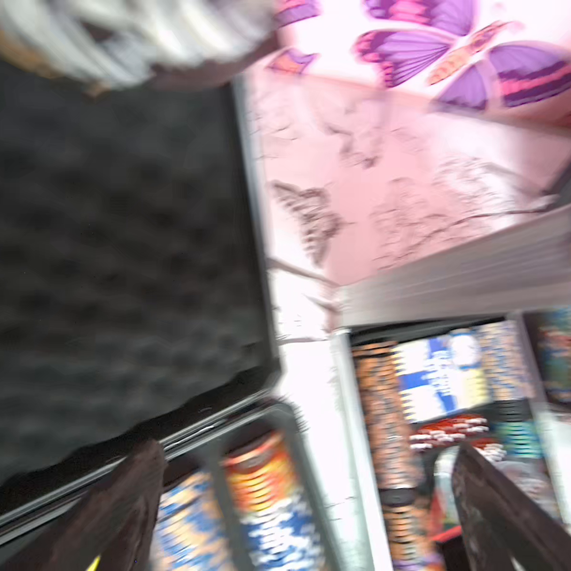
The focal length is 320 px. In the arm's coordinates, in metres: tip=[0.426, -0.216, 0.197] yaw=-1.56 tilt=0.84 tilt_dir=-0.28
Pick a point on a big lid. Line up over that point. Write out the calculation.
Big lid: at (41, 247)
Going straight down, the gripper lands at: (251, 423)
Error right in the image ≈ -0.109 m
Error up in the image ≈ 0.078 m
Image right, in the arm's axes = (cos(yaw), sin(yaw)) = (cos(-1.56), sin(-1.56)) = (0.011, -1.000)
Image up, in the arm's axes = (-sin(yaw), cos(yaw)) = (1.000, 0.011)
Move = error right * image right + error up * image up = -0.109 * (0.011, -1.000) + 0.078 * (1.000, 0.011) = (0.077, 0.110) m
Target = tip + move = (0.426, -0.216) + (0.077, 0.110) = (0.503, -0.106) m
Length of the move = sqrt(0.077^2 + 0.110^2) = 0.134 m
Lined up before the move (within 0.02 m)? 0.134 >= 0.02, so no
